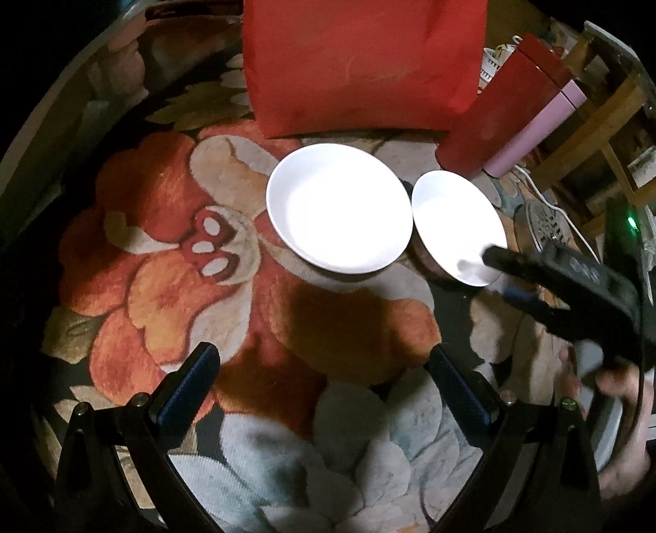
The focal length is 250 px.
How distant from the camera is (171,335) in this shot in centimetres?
16.4

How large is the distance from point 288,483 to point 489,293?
0.275m

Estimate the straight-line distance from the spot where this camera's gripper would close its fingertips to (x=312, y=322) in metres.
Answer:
0.063

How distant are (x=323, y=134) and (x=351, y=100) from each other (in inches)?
2.43

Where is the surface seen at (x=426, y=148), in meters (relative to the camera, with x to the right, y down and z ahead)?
(0.134, -0.168, 0.293)

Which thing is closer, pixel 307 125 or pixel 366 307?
pixel 366 307

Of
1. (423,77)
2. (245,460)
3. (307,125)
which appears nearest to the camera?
(245,460)

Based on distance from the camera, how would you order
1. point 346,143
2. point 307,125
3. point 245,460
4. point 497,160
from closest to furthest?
point 245,460
point 307,125
point 346,143
point 497,160

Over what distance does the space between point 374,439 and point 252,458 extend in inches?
3.89

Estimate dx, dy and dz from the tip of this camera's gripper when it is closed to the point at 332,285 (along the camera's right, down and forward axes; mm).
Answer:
(5, -25, 74)

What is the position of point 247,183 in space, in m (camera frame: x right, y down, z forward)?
(-0.074, -0.083, 0.216)

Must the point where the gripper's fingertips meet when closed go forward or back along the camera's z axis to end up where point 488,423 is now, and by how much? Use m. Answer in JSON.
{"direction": "back", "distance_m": 0.074}

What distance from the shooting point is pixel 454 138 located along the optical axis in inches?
9.72

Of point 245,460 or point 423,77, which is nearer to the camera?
point 245,460

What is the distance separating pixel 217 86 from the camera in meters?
0.252

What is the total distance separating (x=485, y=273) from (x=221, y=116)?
12.84 inches

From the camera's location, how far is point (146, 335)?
0.158m

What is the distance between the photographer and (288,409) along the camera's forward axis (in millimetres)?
168

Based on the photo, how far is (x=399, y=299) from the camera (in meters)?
0.214

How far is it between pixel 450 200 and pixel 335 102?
0.147 metres

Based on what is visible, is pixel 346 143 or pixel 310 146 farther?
pixel 346 143

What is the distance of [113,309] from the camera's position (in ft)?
0.507

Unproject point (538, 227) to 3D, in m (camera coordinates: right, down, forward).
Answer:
(0.299, -0.065, 0.258)

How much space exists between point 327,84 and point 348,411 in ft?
0.904

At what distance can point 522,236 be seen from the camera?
27.2cm

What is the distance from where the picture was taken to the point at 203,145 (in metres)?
0.219

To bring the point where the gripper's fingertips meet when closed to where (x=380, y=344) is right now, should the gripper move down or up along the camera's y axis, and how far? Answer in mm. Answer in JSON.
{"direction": "down", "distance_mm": 23}
